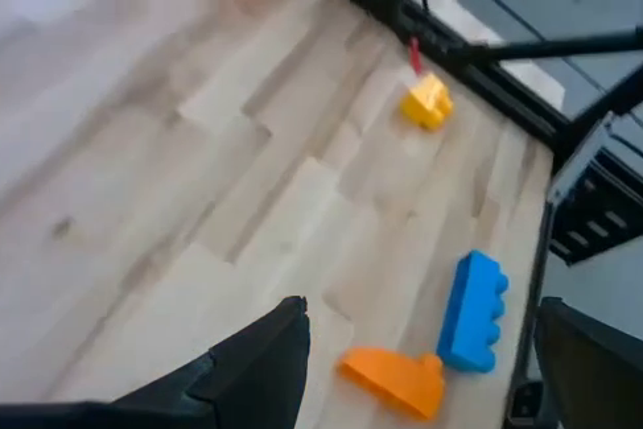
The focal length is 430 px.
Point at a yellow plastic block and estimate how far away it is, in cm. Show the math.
Position in the image: (427, 103)
Opposite edges: (412, 87), (444, 119)
Span in the image = √((444 − 412)² + (119 − 87)²) = 45 px
Physical span ≈ 5.8 cm
Distance = focal length × physical span ÷ span in the image = 430 × 5.8 ÷ 45 = 55.4 cm
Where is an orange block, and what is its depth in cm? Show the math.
Position in the image: (400, 378)
Opposite edges: (347, 378), (443, 388)
Span in the image = √((443 − 347)² + (388 − 378)²) = 97 px
Physical span ≈ 8.9 cm
Distance = focal length × physical span ÷ span in the image = 430 × 8.9 ÷ 97 = 39.5 cm
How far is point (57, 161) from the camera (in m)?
0.356
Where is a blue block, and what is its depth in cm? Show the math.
Position in the image: (474, 308)
Opposite edges: (463, 369), (483, 254)
Span in the image = √((483 − 463)² + (369 − 254)²) = 117 px
Physical span ≈ 13.1 cm
Distance = focal length × physical span ÷ span in the image = 430 × 13.1 ÷ 117 = 48.1 cm
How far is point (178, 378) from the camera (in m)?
0.065
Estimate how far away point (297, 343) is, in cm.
9.1
